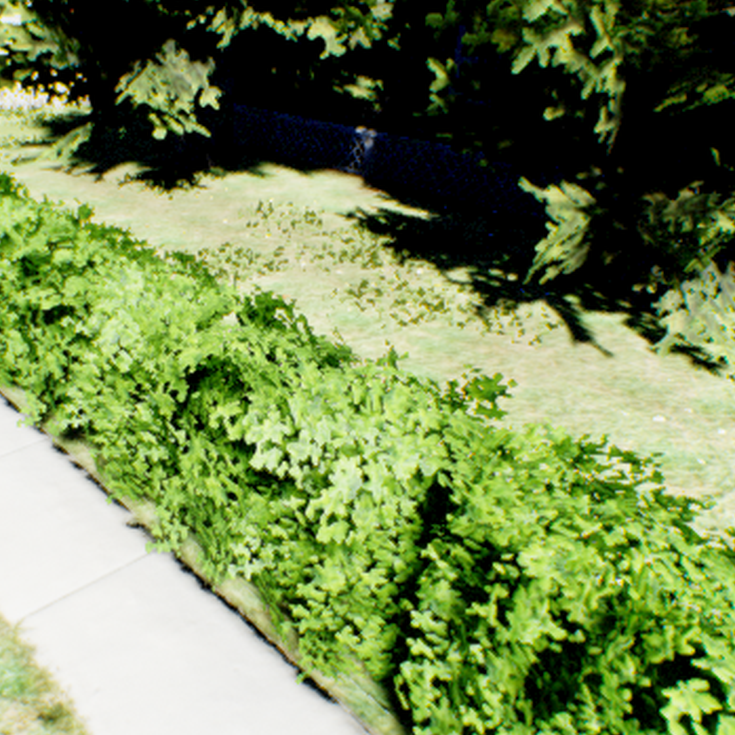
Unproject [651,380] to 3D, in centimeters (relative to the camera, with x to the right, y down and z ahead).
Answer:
(319, 18, 848)

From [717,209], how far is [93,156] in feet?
47.0

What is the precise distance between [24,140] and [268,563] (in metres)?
17.9

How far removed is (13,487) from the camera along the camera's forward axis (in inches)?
196

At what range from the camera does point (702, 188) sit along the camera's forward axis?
9469 millimetres

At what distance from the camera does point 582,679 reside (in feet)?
9.27

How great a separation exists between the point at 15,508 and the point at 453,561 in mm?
3531

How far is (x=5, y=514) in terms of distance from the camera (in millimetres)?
4696

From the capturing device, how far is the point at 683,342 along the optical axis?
31.6 ft

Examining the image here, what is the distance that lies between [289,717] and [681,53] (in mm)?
7441

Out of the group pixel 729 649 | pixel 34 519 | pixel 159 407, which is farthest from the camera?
pixel 34 519

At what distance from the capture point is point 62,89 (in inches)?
908

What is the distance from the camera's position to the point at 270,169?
55.7 ft

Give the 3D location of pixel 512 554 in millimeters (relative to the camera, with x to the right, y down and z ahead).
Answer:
(574, 778, 2885)

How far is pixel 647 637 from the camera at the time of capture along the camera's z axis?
2.50 m

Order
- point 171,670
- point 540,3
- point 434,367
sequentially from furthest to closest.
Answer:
point 434,367 → point 540,3 → point 171,670

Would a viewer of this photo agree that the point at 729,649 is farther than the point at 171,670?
No

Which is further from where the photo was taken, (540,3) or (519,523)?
(540,3)

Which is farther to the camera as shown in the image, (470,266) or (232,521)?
(470,266)

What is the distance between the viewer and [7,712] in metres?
3.35

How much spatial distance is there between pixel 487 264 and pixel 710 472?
575 cm

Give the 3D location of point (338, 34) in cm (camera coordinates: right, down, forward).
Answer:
(-70, -675, 1416)

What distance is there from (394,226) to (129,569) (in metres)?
9.80
